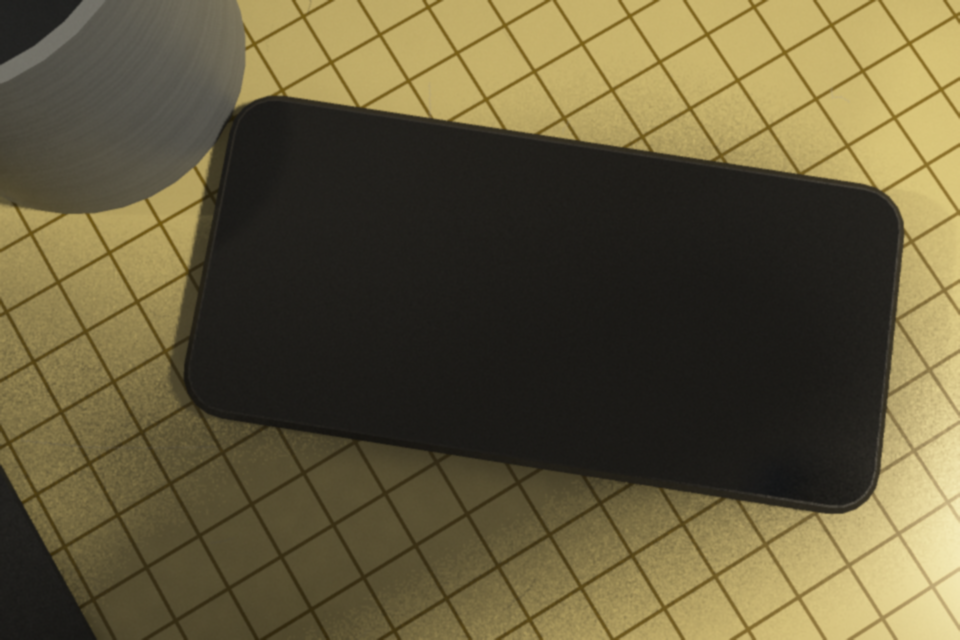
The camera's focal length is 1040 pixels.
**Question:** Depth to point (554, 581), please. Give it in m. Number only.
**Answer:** 0.235

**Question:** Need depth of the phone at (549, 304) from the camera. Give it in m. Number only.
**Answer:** 0.235

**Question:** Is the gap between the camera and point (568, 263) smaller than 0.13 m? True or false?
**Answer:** False

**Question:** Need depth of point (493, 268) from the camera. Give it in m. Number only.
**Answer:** 0.237

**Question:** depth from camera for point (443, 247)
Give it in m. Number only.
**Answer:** 0.237

